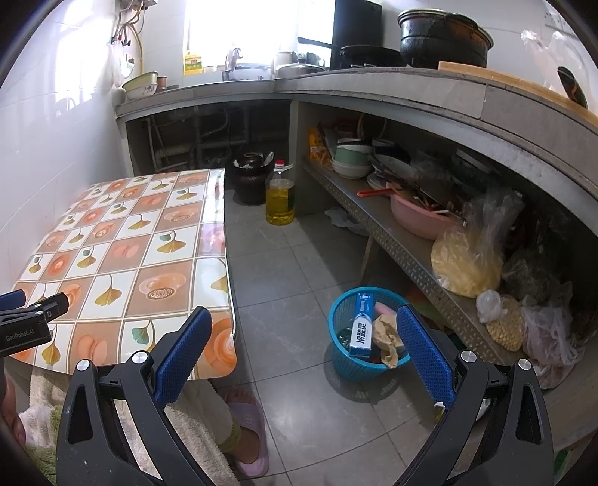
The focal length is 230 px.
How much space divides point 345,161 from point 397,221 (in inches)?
13.90

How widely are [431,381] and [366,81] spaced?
0.543 m

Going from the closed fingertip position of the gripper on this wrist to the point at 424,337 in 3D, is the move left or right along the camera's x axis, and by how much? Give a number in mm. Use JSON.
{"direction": "right", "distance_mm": 49}

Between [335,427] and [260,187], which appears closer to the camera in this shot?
[335,427]

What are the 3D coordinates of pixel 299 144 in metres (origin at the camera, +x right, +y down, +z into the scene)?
(-0.029, -0.498, 1.048)

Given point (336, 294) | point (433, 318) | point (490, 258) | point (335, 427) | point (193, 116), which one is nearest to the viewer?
point (490, 258)

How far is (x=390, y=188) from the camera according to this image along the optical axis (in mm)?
573

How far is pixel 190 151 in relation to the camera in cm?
138.1

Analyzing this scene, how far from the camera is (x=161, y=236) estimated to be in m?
0.344

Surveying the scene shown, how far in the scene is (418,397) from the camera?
53.4 centimetres

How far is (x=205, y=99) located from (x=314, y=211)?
35.19 inches

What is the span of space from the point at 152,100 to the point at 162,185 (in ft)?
2.532

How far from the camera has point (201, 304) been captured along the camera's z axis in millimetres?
240

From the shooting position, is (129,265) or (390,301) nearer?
(129,265)

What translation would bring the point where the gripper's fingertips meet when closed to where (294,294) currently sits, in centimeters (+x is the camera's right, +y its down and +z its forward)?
(-4.4, 14.6, 73.6)

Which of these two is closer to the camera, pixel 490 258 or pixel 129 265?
pixel 129 265

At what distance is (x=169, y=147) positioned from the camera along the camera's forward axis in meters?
1.368

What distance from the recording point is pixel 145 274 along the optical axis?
0.268 meters

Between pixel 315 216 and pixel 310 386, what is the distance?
0.939 metres

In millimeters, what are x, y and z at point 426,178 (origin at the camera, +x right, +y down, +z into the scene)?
(382, -215, 637)

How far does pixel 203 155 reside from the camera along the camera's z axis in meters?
1.393

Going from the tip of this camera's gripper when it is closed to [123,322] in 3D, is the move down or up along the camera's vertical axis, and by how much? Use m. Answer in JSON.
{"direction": "down", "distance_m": 0.055}

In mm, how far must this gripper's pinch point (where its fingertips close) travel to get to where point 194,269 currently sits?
217

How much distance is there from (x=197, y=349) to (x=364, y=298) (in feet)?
1.777

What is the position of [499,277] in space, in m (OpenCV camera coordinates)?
(0.439, 0.070, 0.380)

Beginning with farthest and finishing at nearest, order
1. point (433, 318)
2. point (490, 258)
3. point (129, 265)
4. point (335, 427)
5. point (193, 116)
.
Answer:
point (193, 116) > point (433, 318) > point (335, 427) > point (490, 258) > point (129, 265)

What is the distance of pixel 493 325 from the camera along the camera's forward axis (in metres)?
0.320
